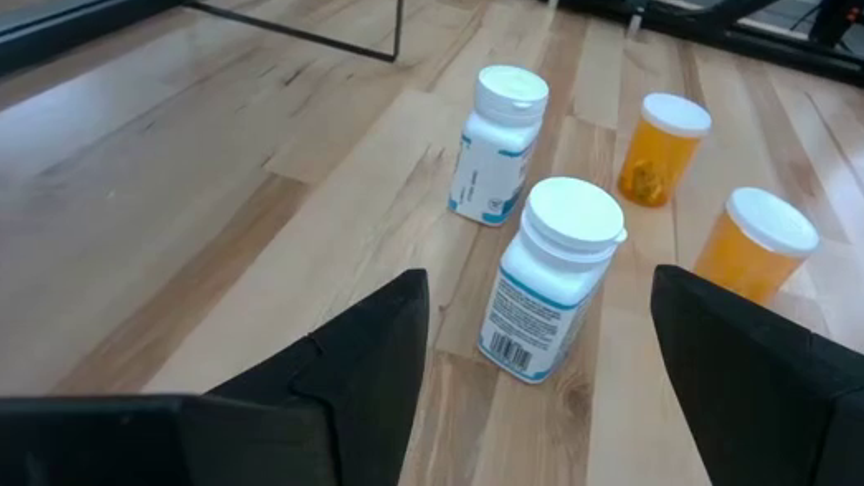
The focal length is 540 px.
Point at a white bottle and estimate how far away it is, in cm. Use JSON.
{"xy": [569, 240], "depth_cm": 19.9}
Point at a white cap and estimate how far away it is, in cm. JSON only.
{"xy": [767, 217], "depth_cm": 25.9}
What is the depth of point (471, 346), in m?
0.252
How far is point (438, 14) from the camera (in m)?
0.588
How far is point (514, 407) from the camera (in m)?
0.232
